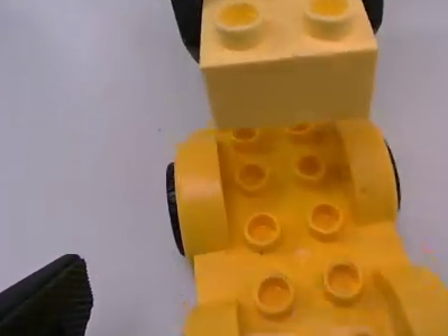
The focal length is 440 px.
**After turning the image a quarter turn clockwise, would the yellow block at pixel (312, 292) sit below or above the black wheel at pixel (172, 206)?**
below

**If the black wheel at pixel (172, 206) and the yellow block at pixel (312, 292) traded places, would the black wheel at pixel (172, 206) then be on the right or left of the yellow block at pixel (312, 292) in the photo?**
right

